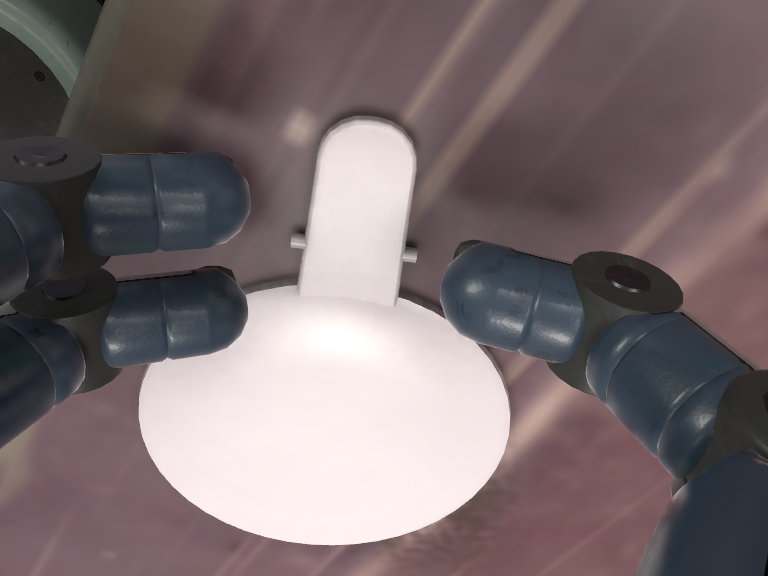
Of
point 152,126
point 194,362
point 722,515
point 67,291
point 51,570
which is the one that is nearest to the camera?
point 722,515

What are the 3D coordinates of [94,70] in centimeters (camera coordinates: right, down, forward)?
(-5.4, -4.0, 11.9)

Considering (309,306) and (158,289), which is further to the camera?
(309,306)

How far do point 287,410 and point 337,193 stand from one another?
62mm

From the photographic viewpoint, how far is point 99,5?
61.2cm

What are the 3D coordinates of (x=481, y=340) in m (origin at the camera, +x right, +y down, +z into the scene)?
(0.017, 0.009, 0.110)

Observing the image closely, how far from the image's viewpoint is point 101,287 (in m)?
0.10

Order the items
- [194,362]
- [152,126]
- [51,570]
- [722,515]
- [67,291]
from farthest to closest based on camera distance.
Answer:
1. [51,570]
2. [194,362]
3. [152,126]
4. [67,291]
5. [722,515]

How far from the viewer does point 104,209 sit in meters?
0.09

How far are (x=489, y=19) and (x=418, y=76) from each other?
0.63 inches

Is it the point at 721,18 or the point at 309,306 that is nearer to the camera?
the point at 721,18

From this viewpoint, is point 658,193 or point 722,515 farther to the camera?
point 658,193

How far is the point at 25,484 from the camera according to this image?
0.18 meters

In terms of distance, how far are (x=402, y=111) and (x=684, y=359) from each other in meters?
0.07

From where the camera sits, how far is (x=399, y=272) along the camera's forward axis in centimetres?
13.9

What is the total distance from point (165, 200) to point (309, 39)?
43 mm

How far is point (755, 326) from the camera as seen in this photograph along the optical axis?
0.15 meters

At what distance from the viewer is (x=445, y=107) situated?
0.12m

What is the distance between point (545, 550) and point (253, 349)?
121mm

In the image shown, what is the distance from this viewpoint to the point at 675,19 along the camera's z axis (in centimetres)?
11.4

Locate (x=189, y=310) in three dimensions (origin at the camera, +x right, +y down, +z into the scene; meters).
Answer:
(-0.033, 0.004, 0.108)

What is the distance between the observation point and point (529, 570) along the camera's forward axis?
0.693 ft

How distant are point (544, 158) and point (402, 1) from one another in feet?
0.14
